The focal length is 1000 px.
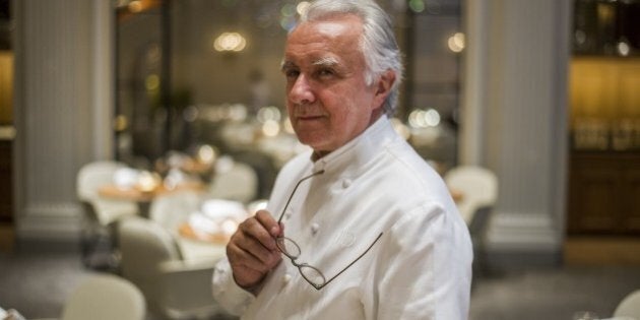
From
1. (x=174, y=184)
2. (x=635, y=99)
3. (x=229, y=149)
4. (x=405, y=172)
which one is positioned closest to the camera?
(x=405, y=172)

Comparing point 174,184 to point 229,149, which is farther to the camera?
point 229,149

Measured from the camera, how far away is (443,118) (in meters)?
11.4

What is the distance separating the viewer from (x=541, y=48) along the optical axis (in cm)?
797

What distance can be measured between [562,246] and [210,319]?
3.31 meters

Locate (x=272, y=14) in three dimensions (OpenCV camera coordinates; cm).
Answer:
(-89, -273, 1870)

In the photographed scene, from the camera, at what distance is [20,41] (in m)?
8.21

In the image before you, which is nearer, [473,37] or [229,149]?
[473,37]

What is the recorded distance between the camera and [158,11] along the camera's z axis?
39.4 feet

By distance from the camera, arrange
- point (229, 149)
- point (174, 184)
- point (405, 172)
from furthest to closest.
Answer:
point (229, 149) > point (174, 184) > point (405, 172)

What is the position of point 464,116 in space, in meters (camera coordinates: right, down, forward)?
(1.21, -0.36, 8.29)

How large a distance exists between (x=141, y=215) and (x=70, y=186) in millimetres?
1266

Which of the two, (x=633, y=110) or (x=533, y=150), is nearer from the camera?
(x=533, y=150)

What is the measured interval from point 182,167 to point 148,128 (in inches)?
76.3

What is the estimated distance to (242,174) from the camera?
25.9ft

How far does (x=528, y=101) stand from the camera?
8.02 metres

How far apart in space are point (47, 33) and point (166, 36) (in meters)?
2.62

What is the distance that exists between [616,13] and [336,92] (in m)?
7.99

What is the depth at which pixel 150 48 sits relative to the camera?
13.1 metres

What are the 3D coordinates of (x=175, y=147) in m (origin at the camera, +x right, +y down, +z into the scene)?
(-1.80, -0.15, 12.41)

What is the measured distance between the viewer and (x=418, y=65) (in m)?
17.0

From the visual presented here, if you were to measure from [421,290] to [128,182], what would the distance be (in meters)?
6.31

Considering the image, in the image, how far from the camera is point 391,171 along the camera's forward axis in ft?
5.41
